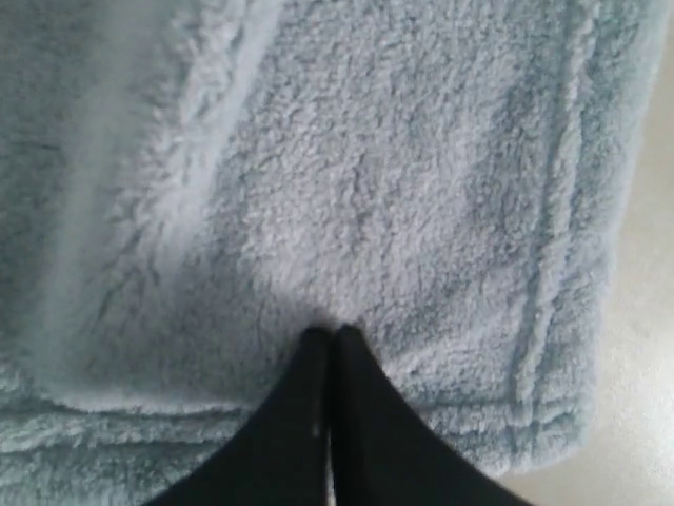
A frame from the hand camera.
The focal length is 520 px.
Taking 45 millimeters as the threshold, is the spot at (428,464) beyond it from the camera? True or false? true
Taking 200 millimeters as the threshold, is the spot at (568,367) beyond it from the camera? True or false? false
Taking 200 millimeters as the threshold, is the spot at (152,177) beyond it from the camera? True or false? false
